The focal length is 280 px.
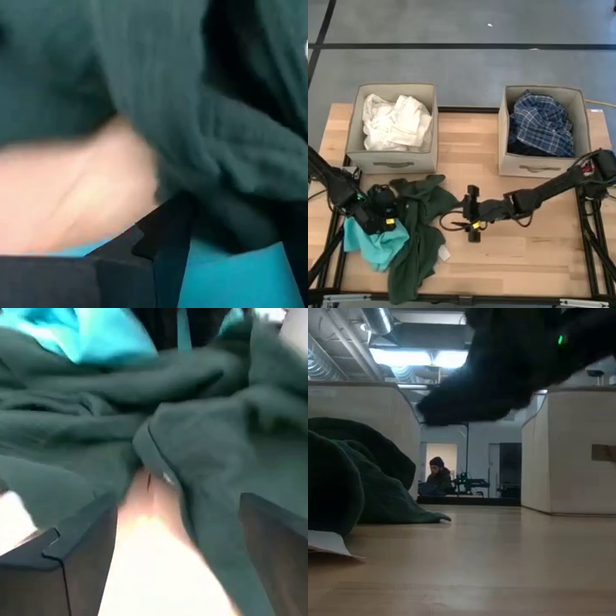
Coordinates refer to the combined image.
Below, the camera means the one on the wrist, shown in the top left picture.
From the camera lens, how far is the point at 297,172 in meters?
0.077

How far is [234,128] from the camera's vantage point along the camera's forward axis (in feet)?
0.268

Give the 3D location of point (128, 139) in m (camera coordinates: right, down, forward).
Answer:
(-0.011, -0.006, 0.123)

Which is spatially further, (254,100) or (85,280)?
(254,100)

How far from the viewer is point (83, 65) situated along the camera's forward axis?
4.07 inches

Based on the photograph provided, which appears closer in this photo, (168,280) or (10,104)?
(168,280)

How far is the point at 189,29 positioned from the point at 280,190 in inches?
2.12

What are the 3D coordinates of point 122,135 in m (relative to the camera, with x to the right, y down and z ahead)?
(-0.013, -0.008, 0.124)

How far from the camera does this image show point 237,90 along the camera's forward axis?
8.6 centimetres

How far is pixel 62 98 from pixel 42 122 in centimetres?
1.4

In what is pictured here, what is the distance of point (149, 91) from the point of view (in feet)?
0.270

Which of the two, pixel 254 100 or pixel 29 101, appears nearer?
pixel 254 100

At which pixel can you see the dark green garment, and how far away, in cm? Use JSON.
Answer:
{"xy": [224, 214], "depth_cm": 8.9}

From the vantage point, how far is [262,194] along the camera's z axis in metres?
0.083

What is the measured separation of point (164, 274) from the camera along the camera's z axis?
68 mm

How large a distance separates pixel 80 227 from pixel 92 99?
0.052 m

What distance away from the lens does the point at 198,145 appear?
0.082m

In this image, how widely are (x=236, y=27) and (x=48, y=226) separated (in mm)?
105
